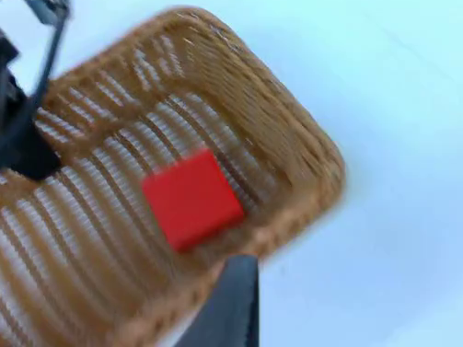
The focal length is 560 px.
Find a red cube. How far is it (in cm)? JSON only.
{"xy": [193, 202], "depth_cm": 43.3}
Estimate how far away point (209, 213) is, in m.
0.43
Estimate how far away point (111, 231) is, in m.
0.48
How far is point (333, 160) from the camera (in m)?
0.39
